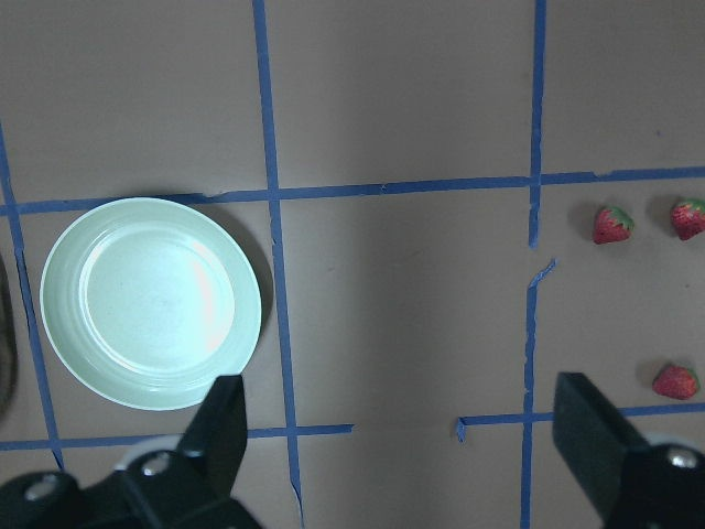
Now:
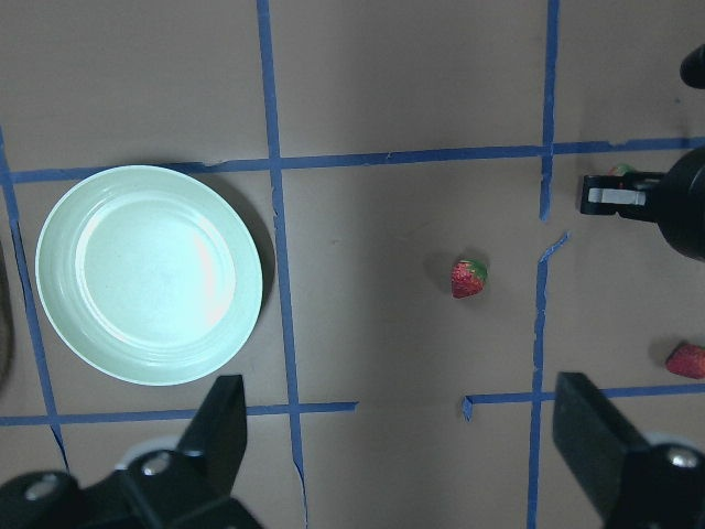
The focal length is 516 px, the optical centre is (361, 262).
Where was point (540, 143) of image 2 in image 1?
[528, 174]
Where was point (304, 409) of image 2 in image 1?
[301, 432]
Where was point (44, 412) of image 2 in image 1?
[46, 437]
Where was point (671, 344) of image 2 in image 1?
[657, 365]
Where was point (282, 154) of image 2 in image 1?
[281, 185]
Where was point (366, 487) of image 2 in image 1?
[362, 508]
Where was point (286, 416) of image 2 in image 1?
[284, 438]
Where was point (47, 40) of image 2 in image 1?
[54, 77]
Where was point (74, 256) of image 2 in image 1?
[77, 284]
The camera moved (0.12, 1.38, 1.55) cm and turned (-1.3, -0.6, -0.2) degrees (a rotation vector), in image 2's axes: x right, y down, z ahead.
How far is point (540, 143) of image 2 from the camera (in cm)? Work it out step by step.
Same point in image 1: (528, 174)
Lens distortion: small
With the camera's turn undone = (528, 174) rotated by (1.3, 0.6, 0.2) degrees = (535, 162)
Shift in y = 162 - 143 = 19 px
Pixels from centre = 162 - 262 = -100 px
Depth = (focal length * move down - pixels from centre * move ahead) / shift = (516 * 1.38 - (-100) * 1.55) / 19 = (712.08 - (-155)) / 19 = 867.08 / 19 = 45.6 cm
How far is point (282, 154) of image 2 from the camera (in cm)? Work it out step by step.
Same point in image 1: (281, 185)
Lens distortion: small
With the camera's turn undone = (281, 185) rotated by (1.3, 0.6, 0.2) degrees = (287, 173)
Shift in y = 173 - 154 = 19 px
Pixels from centre = 173 - 262 = -89 px
Depth = (focal length * move down - pixels from centre * move ahead) / shift = (516 * 1.38 - (-89) * 1.55) / 19 = (712.08 - (-137.95)) / 19 = 850.03 / 19 = 44.7 cm
